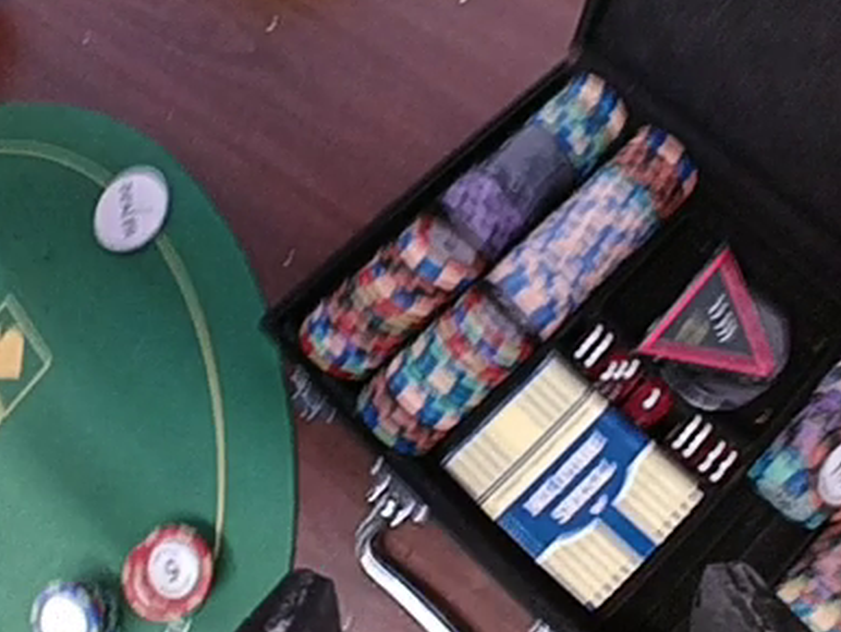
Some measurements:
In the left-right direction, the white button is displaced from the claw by 21.2 cm to the left.
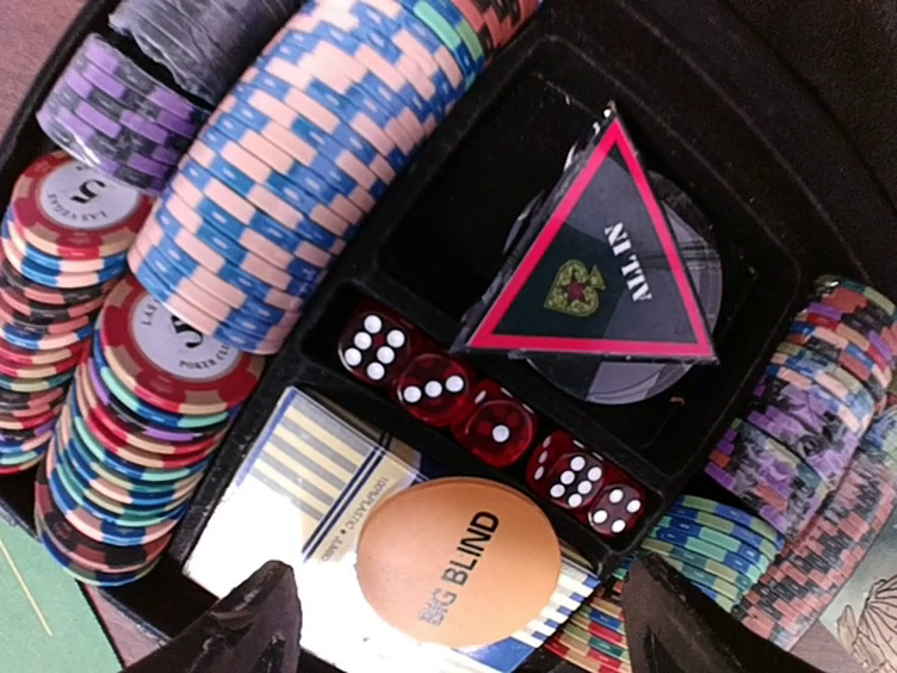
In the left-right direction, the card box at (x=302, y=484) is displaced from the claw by 3.6 cm to the left.
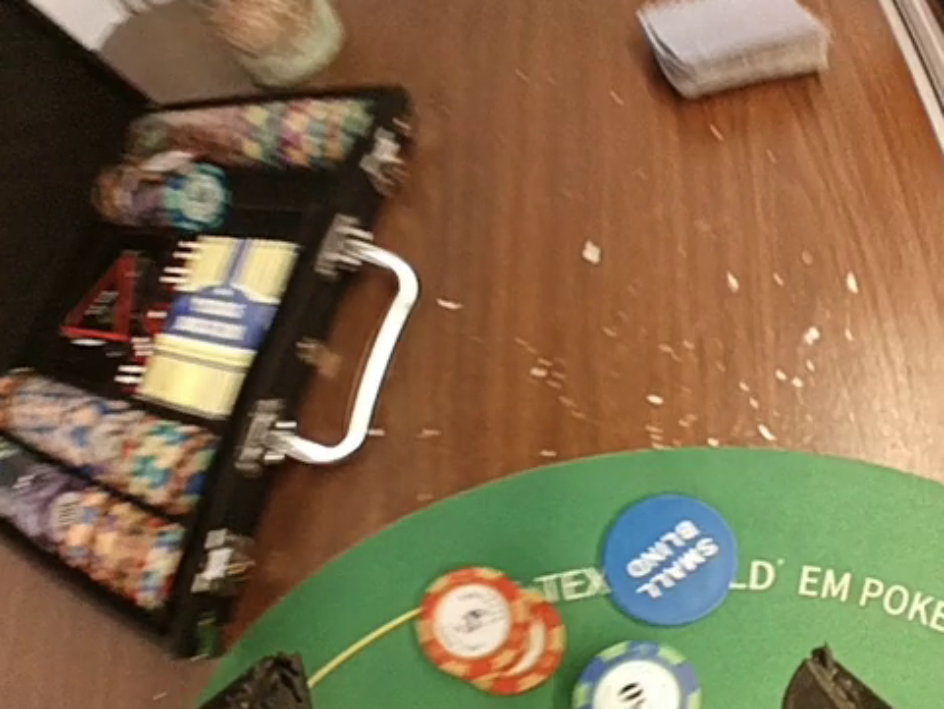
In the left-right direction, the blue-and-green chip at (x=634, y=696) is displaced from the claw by 2.8 cm to the right.
